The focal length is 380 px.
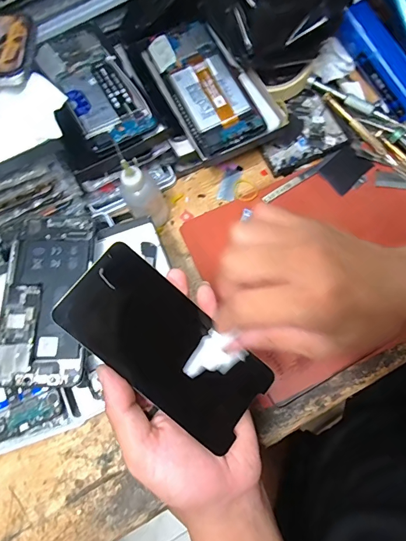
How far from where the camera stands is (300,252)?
224 millimetres

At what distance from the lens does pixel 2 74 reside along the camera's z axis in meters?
0.30

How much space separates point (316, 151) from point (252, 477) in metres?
0.34

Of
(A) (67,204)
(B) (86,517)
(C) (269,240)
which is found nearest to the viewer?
(C) (269,240)

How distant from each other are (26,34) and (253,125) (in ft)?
0.70

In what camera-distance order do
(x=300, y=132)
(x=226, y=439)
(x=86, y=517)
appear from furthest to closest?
(x=300, y=132) → (x=86, y=517) → (x=226, y=439)

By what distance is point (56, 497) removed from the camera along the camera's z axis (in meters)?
0.34

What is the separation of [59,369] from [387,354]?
0.30m

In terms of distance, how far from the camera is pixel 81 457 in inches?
13.94

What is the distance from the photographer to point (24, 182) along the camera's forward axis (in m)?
0.34

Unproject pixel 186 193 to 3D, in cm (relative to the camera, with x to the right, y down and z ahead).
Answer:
(-1.8, -8.6, 42.8)

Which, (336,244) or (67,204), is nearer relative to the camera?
(336,244)

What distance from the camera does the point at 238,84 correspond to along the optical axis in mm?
402

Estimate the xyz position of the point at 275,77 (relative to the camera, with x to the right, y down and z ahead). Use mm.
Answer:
(87, -230, 456)

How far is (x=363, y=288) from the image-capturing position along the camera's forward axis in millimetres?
220

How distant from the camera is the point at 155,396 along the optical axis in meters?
0.26

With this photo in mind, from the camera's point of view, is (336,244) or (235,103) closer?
(336,244)

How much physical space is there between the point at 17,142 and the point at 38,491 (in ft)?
1.00

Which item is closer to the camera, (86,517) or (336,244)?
(336,244)

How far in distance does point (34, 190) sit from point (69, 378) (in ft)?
0.57

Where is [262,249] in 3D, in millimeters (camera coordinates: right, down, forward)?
(36, -13, 233)

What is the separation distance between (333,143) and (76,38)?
1.002 ft

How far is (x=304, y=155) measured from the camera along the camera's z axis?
430 mm
